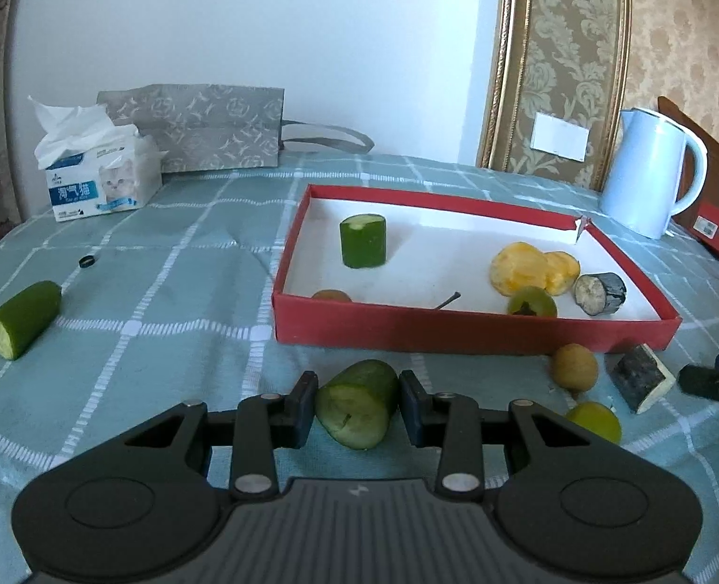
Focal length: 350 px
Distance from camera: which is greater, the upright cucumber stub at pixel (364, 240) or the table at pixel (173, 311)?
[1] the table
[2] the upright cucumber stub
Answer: 2
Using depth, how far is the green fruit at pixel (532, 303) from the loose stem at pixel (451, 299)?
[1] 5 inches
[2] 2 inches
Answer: 2
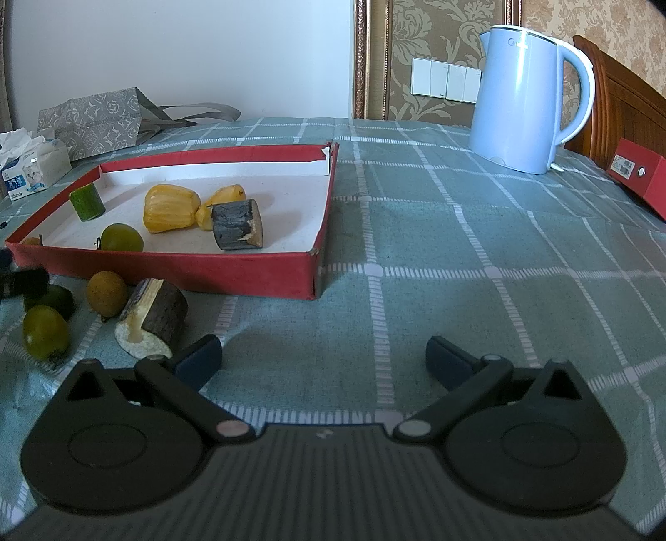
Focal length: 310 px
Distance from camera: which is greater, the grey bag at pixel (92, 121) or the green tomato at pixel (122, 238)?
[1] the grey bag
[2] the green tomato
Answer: 1
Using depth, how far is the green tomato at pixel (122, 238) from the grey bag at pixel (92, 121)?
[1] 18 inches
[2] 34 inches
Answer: 1
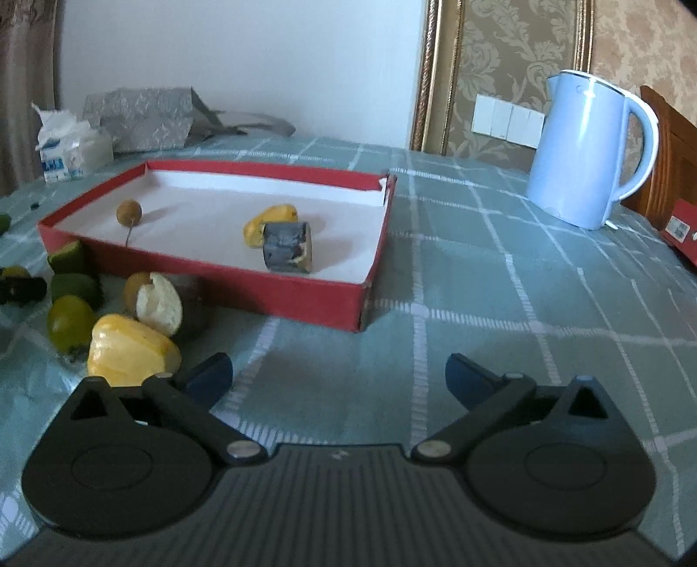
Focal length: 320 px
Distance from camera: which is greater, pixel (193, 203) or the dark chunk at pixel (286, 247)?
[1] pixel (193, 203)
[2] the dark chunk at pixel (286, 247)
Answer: 1
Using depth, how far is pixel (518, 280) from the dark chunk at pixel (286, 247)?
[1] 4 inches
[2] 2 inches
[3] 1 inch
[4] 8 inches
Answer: 4
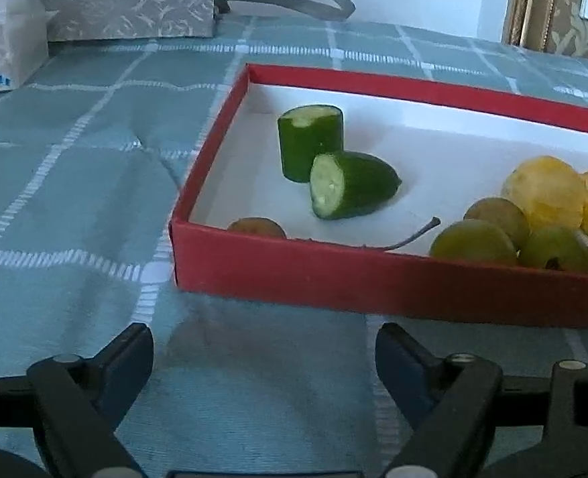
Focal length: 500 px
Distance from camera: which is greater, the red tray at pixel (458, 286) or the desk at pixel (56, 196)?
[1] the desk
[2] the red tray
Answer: 1
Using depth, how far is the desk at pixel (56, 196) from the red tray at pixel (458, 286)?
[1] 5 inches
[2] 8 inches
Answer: 2
